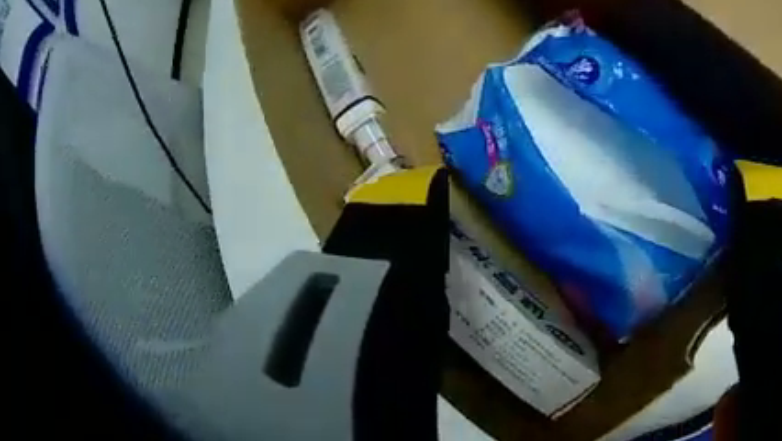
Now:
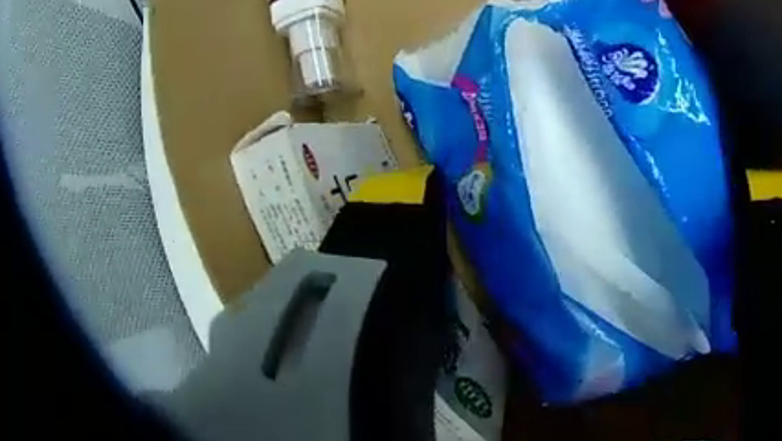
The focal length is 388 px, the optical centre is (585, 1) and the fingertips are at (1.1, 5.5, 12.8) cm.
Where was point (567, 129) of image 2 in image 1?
[556, 110]
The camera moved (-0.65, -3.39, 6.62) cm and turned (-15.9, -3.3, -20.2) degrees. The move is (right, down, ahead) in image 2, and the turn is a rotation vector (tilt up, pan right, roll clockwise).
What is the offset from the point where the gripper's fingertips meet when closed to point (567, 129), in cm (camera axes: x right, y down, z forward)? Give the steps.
Same point in image 1: (556, 110)
Lens distortion: small
Corrected for the turn = (556, 110) rotated by (15.9, 3.3, 20.2) degrees = (563, -11)
Parallax in y = -11 − 129 = -140 px
Pixels from centre = -11 − 1 = -12 px
Depth = (focal length × move down − pixels from centre × move ahead) / parallax = (388 × (-3.39) − (-12) × 6.62) / (-140) = (-1315.32 − (-79.44)) / (-140) = -1235.88 / (-140) = 8.8 cm
Right of the camera = (x − centre x) × depth / focal length = (567 − 585) × 8.8 / 388 = -0.4 cm
Down from the camera = (y − centre y) × depth / focal length = (129 − 1) × 8.8 / 388 = 2.9 cm
From the fingertips = (right, down, depth) − fingertips = (-0.4, 2.9, 8.8) − (1.1, 5.5, 12.8) = (-1.5, -2.6, -4.0) cm
Between the fingers? no
